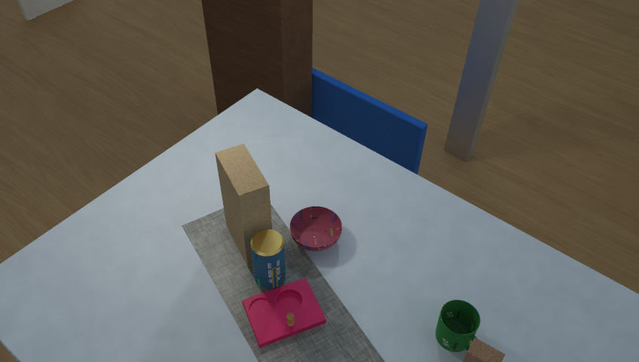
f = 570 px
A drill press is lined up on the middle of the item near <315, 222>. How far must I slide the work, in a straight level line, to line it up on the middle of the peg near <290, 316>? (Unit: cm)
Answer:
22.6
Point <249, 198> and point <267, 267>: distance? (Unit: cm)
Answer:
14.8
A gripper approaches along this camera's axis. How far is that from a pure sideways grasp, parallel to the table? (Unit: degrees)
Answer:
46
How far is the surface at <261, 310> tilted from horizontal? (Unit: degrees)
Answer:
0
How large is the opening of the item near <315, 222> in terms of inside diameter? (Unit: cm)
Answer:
11.3
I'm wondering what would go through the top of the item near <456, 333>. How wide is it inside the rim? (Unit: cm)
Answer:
7.1
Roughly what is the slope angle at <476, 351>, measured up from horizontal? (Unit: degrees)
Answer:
0
